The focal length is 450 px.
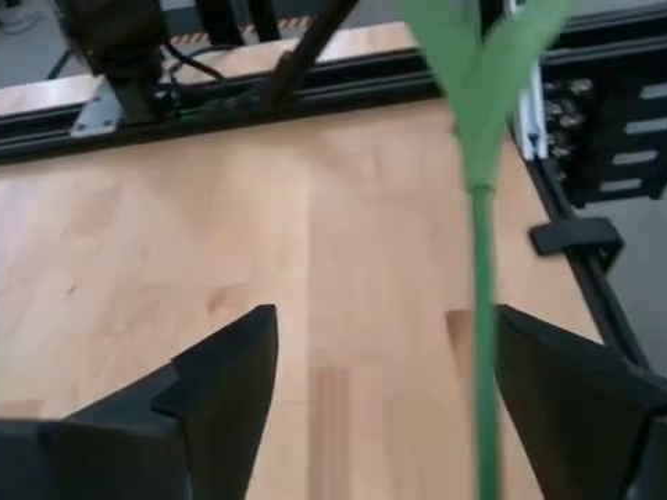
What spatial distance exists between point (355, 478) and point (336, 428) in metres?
0.03

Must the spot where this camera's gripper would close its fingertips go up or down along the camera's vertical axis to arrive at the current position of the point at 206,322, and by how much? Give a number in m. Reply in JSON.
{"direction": "down", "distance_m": 0.033}

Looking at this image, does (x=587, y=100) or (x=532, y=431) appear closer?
(x=532, y=431)

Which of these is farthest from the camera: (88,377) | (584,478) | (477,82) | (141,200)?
(141,200)

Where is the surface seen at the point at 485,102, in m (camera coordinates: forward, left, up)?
(0.119, -0.040, 0.039)

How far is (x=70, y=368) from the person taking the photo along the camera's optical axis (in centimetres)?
32.6

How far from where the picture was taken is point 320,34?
416 mm

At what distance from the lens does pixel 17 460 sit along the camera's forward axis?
0.118ft

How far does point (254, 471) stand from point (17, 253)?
0.32m

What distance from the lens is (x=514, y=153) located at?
1.286 feet

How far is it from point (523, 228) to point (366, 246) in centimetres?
12.0

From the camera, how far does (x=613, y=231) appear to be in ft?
1.03

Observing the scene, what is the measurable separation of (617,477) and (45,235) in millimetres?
481

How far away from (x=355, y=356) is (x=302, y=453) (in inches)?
2.67

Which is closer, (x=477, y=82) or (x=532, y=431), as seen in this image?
(x=532, y=431)

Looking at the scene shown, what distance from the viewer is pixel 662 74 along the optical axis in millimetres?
435

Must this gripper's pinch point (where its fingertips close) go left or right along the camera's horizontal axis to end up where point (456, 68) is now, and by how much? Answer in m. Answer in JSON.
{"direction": "right", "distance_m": 0.022}

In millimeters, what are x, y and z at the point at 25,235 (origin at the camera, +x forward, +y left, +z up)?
(430, 293, 14)

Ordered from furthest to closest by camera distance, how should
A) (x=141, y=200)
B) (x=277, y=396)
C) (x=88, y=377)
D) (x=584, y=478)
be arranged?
(x=141, y=200), (x=88, y=377), (x=277, y=396), (x=584, y=478)

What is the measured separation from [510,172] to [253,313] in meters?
0.33

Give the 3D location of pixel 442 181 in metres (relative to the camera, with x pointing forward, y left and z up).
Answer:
(0.385, -0.093, 0.059)

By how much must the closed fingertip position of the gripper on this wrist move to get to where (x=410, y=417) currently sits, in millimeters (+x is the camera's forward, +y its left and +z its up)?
(155, -34, -79)

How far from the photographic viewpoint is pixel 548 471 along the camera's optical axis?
0.08m

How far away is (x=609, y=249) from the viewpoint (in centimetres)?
31.7

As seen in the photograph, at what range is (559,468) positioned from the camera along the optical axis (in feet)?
0.25

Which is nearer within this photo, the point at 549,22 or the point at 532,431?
the point at 532,431

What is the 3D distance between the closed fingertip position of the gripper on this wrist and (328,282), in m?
0.23
